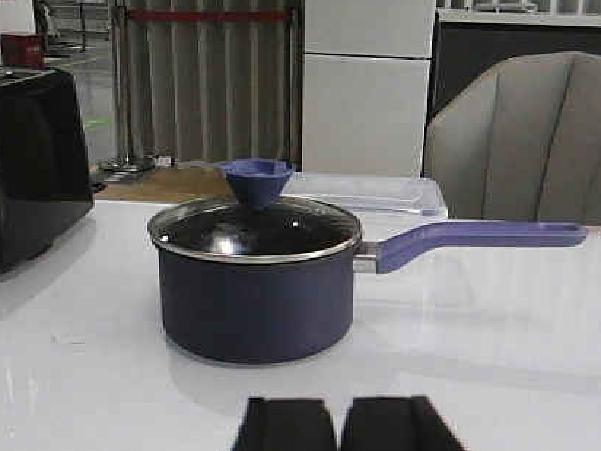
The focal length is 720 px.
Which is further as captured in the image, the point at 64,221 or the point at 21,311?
the point at 64,221

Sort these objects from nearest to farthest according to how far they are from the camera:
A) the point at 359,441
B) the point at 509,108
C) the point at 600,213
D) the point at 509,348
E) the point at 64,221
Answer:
the point at 359,441 → the point at 509,348 → the point at 64,221 → the point at 600,213 → the point at 509,108

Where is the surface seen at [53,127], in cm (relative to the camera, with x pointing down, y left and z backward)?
(-10.3, 26.1, -78.0)

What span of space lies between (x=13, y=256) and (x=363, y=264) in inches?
13.64

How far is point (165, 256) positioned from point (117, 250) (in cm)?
26.0

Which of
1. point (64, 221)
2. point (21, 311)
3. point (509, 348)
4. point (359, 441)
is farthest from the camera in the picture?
point (64, 221)

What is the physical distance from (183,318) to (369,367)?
151mm

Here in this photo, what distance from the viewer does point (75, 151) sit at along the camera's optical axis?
2.733ft

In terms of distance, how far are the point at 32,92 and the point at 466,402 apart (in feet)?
1.707

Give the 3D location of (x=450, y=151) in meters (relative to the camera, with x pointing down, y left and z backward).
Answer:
(-0.170, -0.342, -1.642)

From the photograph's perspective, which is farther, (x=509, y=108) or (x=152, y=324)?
(x=509, y=108)

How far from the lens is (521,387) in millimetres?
533

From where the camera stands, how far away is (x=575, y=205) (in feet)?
5.184

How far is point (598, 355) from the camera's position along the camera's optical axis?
584mm

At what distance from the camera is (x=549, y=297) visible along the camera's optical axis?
0.698 meters

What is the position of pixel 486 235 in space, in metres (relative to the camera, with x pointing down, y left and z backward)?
(0.008, -0.147, -0.565)

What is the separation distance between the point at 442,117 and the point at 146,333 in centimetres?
117.5

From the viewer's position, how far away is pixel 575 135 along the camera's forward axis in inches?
62.35

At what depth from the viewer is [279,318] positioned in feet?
1.764

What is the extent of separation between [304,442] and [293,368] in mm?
461

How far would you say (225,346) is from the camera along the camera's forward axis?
0.547 metres

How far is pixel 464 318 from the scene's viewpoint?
0.646 meters
